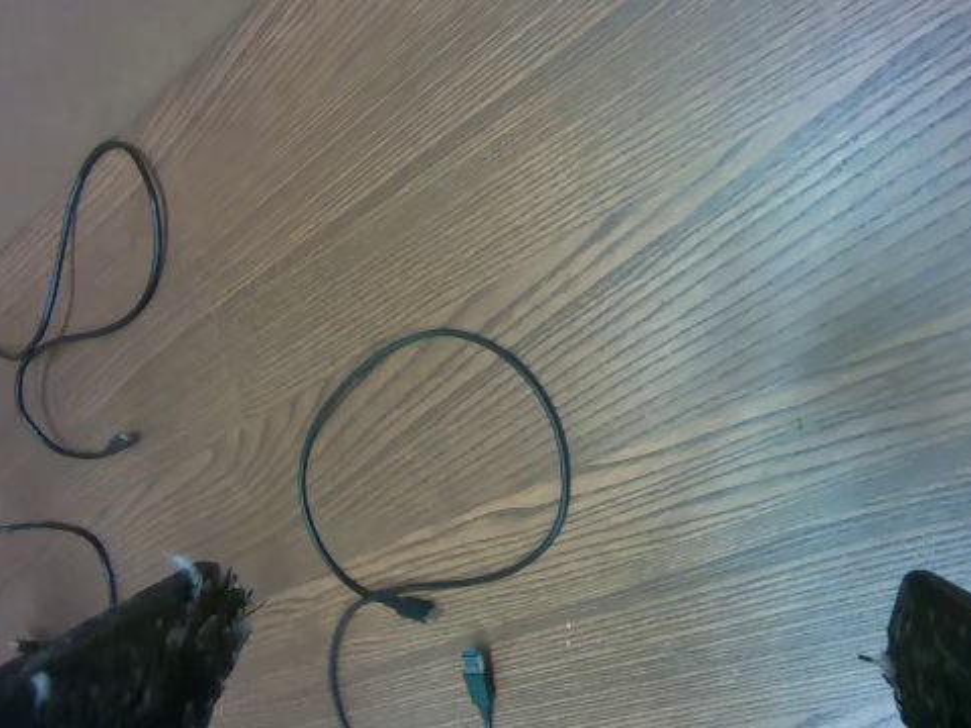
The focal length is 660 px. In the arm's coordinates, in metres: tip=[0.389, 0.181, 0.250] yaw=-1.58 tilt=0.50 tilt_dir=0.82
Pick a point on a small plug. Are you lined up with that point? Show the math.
Small plug: pixel (480, 678)
Going straight down, the gripper lands at: (766, 384)
Error right in the image ≈ -0.165 m
Error up in the image ≈ -0.194 m
Image right, in the arm's axes = (cos(yaw), sin(yaw)) = (cos(-1.58), sin(-1.58)) = (-0.009, -1.000)
Image up, in the arm's axes = (-sin(yaw), cos(yaw)) = (1.000, -0.009)
Move = error right × image right + error up × image up = -0.165 × (-0.009, -1.000) + (-0.194) × (1.000, -0.009) = (-0.193, 0.167) m
Target = tip + move = (0.389, 0.181) + (-0.193, 0.167) = (0.196, 0.348) m
Distance to move = √((-0.193)² + 0.167²) = 0.255 m
Lined up (within 0.02 m)? 0.255 ≥ 0.02, so no
